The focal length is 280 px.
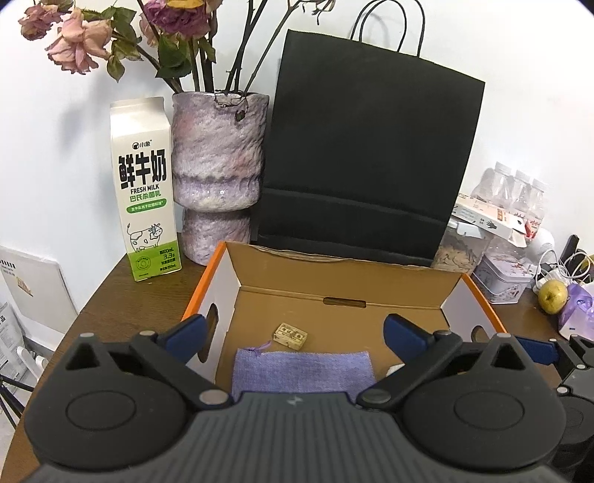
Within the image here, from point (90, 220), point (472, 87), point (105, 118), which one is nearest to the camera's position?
point (472, 87)

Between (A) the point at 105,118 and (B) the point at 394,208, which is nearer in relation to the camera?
(B) the point at 394,208

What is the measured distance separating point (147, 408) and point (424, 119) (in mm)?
351

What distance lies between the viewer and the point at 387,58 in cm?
25.1

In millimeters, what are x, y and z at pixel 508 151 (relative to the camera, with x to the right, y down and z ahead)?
(408, -184, 390)

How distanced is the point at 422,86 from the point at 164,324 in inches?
16.11

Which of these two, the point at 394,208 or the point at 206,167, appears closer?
the point at 206,167

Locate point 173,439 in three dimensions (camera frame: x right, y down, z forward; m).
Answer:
(-0.024, 0.038, 0.042)

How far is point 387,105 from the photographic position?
278 millimetres

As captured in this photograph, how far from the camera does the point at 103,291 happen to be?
1.004 ft

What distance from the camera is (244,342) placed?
28.3cm

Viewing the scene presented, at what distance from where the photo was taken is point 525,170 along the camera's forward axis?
15.90 inches

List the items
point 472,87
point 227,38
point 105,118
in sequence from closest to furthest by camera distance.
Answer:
point 472,87 < point 227,38 < point 105,118

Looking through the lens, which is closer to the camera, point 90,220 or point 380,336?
point 380,336

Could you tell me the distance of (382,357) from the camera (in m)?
0.287

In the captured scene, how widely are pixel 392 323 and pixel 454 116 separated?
281mm

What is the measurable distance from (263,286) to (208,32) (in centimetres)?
30.4

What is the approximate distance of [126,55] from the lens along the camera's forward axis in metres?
0.202

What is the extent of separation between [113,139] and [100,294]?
202 mm

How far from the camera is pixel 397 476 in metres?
0.034

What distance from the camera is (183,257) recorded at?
1.313ft

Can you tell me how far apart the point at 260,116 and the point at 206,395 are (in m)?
0.312

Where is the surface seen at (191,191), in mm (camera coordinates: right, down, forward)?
(-128, -69, 317)
